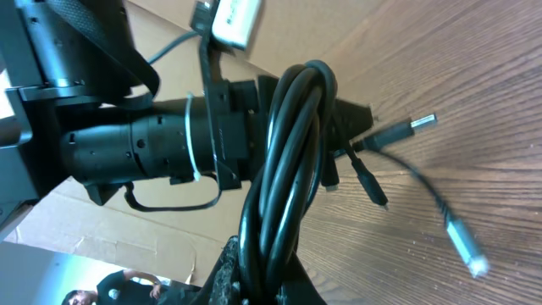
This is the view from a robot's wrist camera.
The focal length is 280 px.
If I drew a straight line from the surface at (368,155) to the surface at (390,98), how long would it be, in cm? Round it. ~9 cm
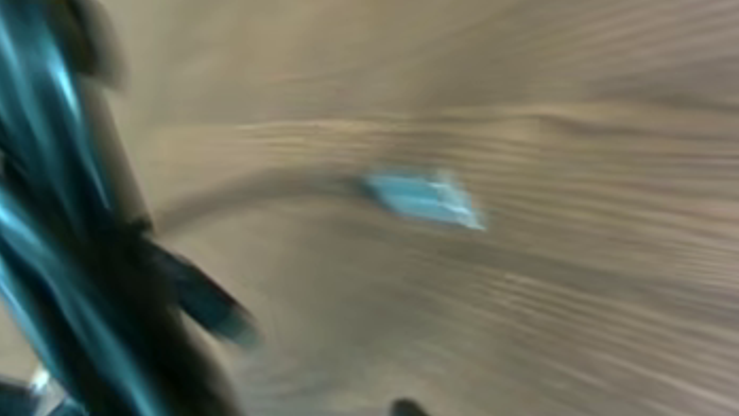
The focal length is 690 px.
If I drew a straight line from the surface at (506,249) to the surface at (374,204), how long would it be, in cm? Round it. ~11 cm
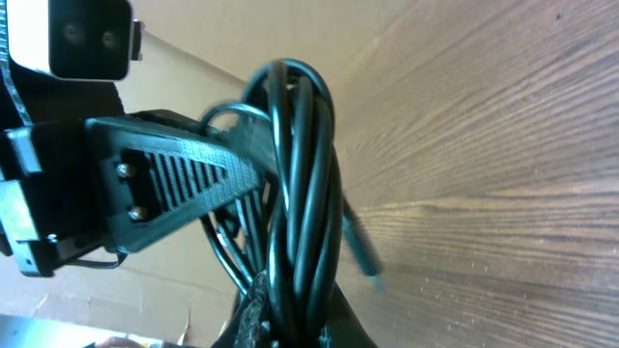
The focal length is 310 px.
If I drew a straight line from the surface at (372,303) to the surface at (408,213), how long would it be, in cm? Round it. ~11 cm
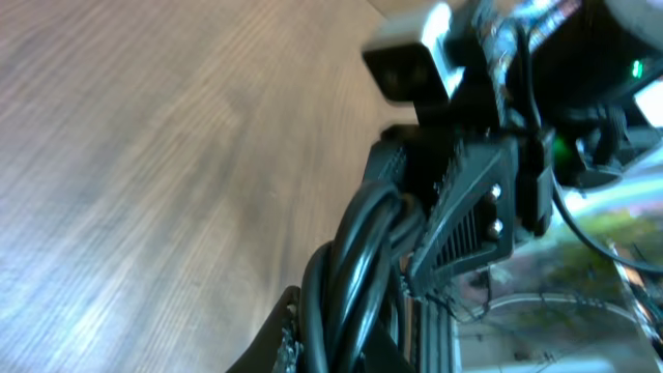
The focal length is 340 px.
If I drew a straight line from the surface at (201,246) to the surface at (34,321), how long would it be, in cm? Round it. ~12 cm
